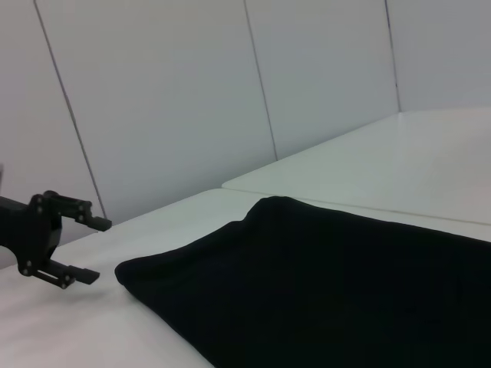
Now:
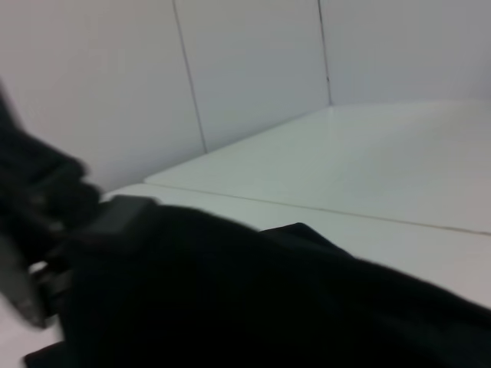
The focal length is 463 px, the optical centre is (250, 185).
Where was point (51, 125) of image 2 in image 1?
[141, 136]
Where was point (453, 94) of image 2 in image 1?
out of view
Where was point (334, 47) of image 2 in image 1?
[403, 54]
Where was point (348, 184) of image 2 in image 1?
[419, 187]
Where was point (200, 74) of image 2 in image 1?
[272, 86]
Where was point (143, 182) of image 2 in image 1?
[221, 187]
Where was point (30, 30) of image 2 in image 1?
[124, 52]
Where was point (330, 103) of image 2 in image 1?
[399, 110]
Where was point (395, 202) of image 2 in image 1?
[467, 203]
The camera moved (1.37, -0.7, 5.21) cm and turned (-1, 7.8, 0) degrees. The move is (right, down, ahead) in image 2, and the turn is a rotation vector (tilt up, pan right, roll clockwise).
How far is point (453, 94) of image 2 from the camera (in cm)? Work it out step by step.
In image 1: out of view, so can't triangulate
Estimated depth ≈ 99.2 cm
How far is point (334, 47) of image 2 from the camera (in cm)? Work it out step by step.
In image 1: (403, 54)
Lens distortion: small
With the camera's turn undone = (403, 54) rotated by (1, -7.8, 0) degrees = (336, 50)
Shift in y = 50 − 47 = 3 px, too small to triangulate
Estimated depth ≈ 115.7 cm
